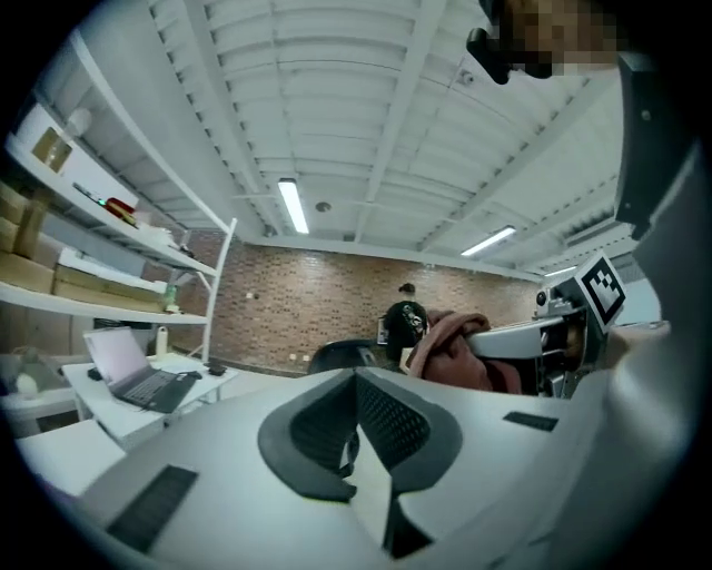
Where along the depth axis is the spot at pixel [435, 301], counting from the camera, in cm? Just the number.
402

Depth of the spot at pixel [332, 248] from the viewer, in cm? Just the number.
398

camera distance: the spot at pixel [355, 266] less than the spot at pixel [332, 189]?
no

Which sits in front relative to the camera, the spot at pixel [347, 146] or the spot at pixel [433, 223]?
spot at pixel [347, 146]

